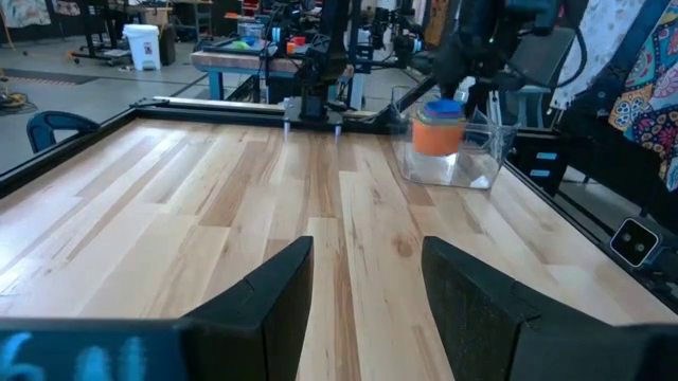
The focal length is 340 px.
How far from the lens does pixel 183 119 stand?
2.362ft

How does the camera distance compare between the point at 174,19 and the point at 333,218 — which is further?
the point at 174,19

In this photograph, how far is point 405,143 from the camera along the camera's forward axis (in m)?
0.550

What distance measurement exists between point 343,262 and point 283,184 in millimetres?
191

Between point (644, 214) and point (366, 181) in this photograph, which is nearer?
point (366, 181)

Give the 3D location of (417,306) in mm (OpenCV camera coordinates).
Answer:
(70, 104, 314)

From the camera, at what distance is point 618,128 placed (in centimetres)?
245.9

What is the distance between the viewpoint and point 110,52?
4.295 meters

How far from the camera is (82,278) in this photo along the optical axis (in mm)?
306

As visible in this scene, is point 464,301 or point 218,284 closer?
point 464,301

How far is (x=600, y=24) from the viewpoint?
83.39 inches

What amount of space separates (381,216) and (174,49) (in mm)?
4881

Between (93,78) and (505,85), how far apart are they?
466.0cm

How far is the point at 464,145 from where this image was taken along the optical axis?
52.1 centimetres

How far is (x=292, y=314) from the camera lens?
0.077 m

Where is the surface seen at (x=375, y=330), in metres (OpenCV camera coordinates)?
(0.029, 0.115, 0.286)

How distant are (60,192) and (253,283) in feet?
1.620
